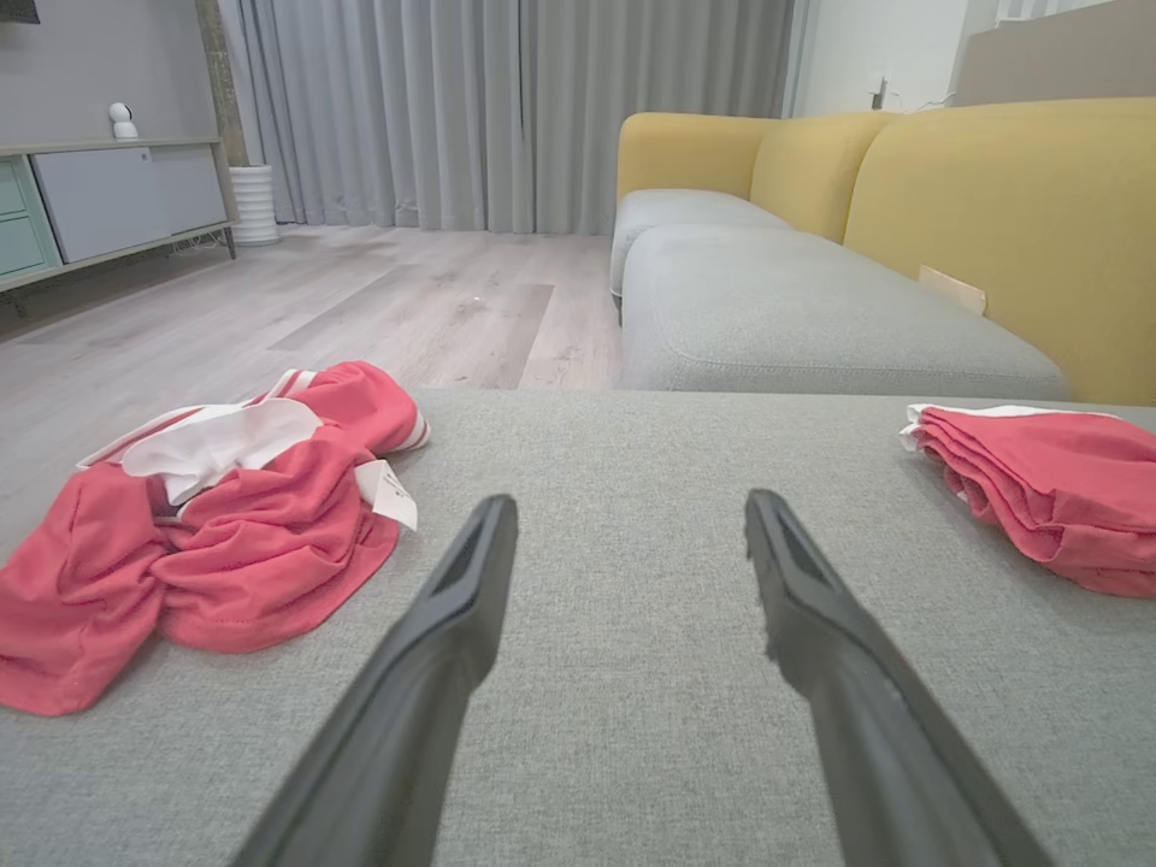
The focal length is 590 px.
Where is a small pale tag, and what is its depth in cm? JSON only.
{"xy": [379, 485], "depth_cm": 29.7}
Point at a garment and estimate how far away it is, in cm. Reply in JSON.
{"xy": [1096, 501], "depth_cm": 27.5}
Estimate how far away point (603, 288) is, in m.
2.485
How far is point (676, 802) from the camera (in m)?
0.205
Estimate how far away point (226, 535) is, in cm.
26.5
